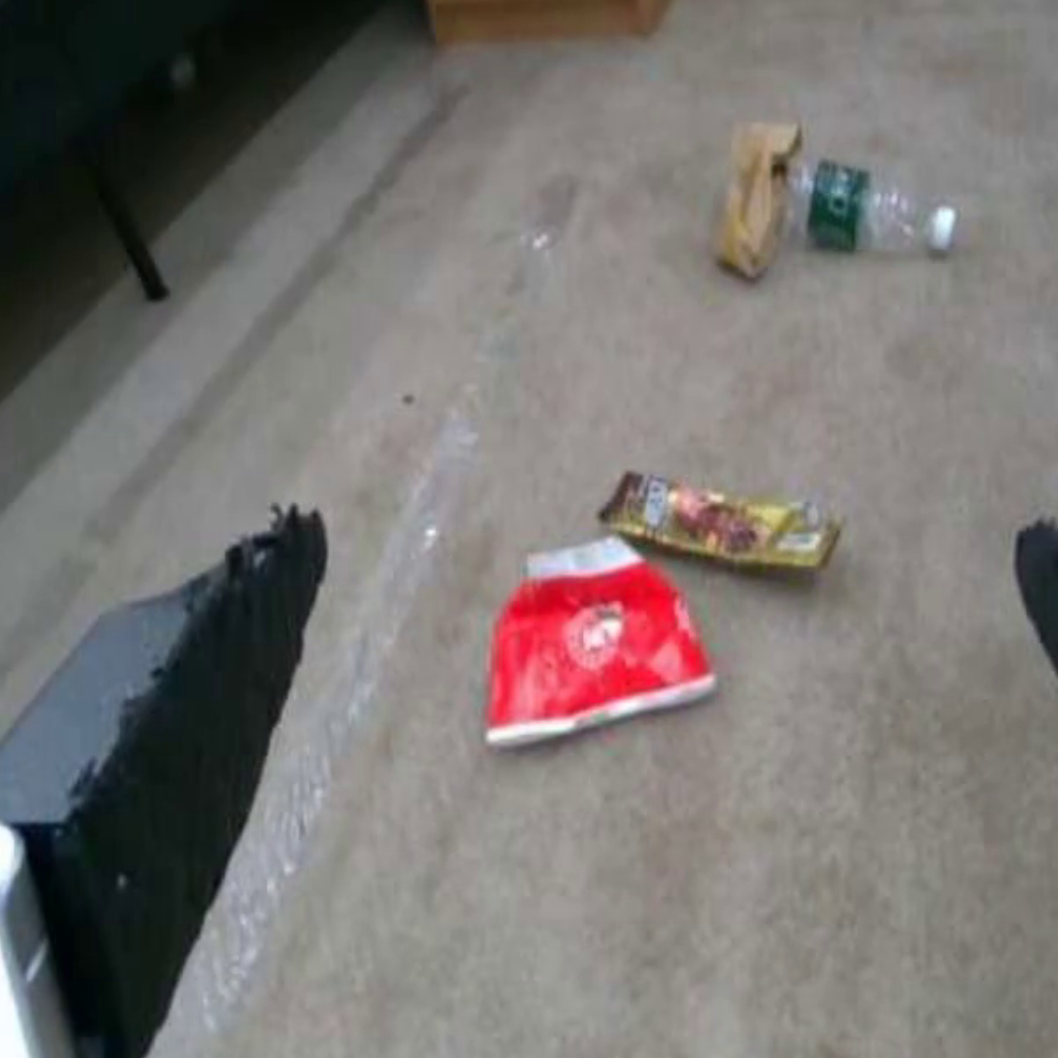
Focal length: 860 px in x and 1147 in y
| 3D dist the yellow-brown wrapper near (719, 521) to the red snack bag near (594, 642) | 14.8 centimeters |
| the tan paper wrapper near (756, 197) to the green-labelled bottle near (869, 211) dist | 12.1 centimeters |
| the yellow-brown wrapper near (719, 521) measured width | 5.8 centimeters |
